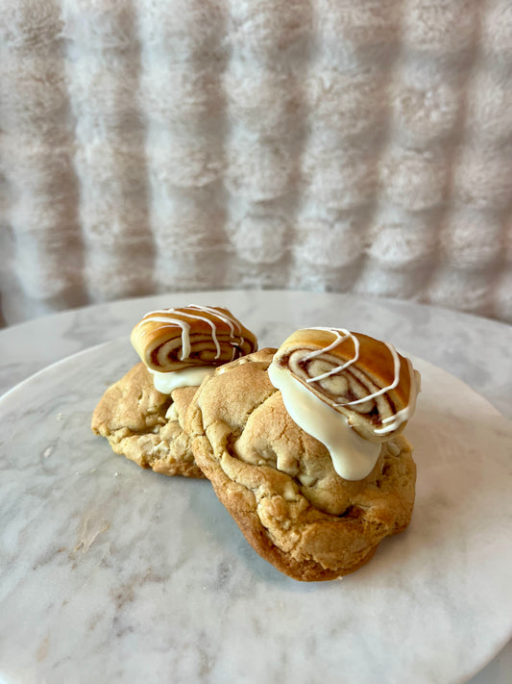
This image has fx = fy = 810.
Relative to the camera, the point at <140, 449> sits at a depth of 14 inches.
Straight-line distance, the cookie with cinnamon roll on top at <310, 449> to the point at <475, 485>: 3 inches.
In camera coordinates, the point at <475, 485> has a depth of 13 inches.
The point at <240, 588> lies at a distance from the point at <140, 449> of about 3 inches.
The camera is separated from the cookie with cinnamon roll on top at <310, 449> by 12 inches.
